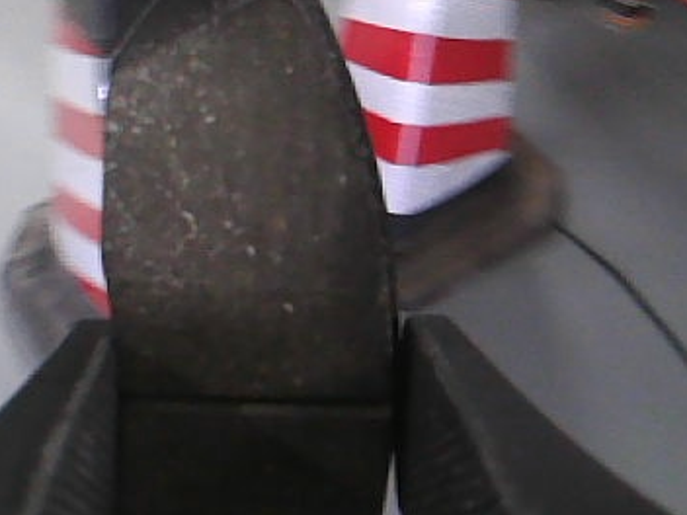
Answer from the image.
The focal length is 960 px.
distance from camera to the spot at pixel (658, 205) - 55.9 inches.
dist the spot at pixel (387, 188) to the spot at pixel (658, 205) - 17.5 inches.
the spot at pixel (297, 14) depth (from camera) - 5.2 inches.
